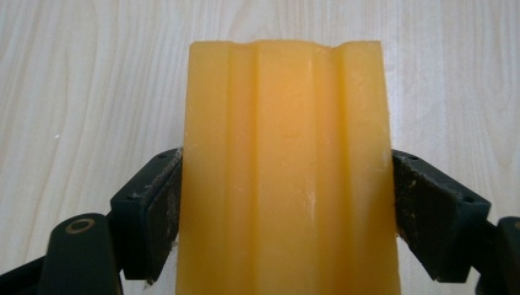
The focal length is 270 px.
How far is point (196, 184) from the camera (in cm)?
7.7
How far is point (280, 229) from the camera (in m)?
0.073
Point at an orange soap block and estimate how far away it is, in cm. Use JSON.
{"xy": [287, 218], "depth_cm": 7.3}
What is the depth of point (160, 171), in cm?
7.6
